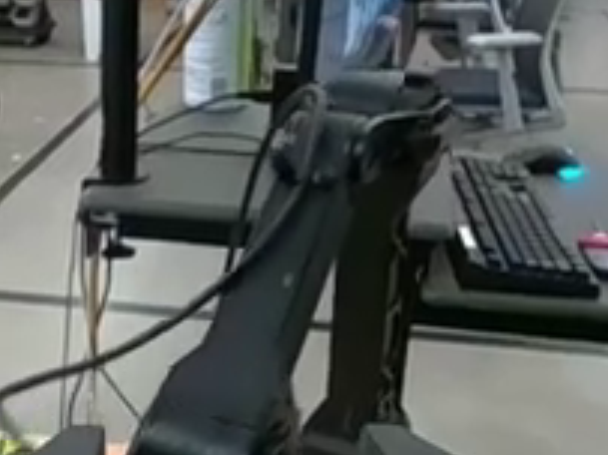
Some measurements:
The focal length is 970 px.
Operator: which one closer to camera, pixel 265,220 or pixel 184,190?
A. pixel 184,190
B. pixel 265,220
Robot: B
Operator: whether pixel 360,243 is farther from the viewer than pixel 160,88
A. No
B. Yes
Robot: A
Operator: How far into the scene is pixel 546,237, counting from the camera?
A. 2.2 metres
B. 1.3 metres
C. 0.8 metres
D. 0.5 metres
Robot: B
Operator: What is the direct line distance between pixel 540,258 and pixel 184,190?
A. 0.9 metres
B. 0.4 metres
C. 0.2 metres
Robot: B
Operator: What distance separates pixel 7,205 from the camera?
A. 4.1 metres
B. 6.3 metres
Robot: A
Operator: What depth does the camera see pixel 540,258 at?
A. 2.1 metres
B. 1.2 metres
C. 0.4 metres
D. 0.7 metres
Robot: B
